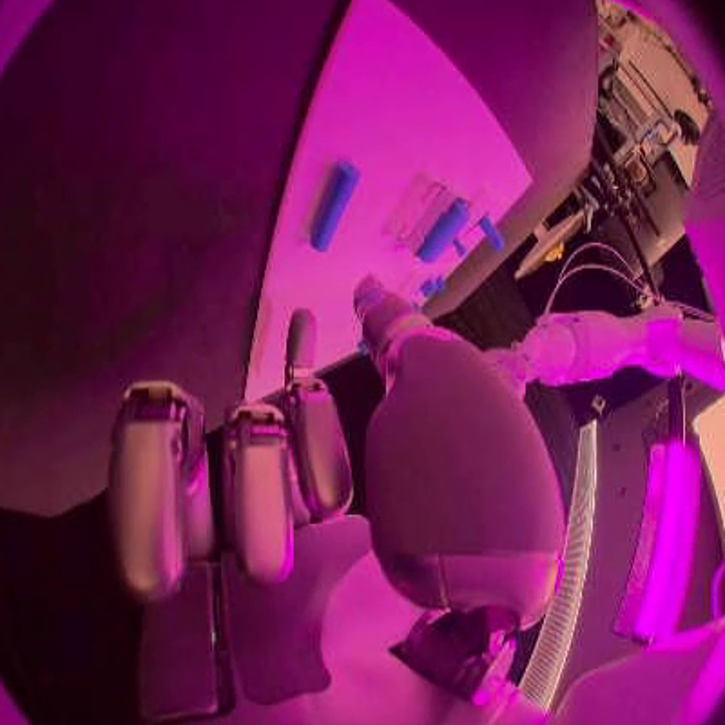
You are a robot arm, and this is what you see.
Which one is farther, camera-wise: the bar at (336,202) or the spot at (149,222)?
The bar at (336,202).

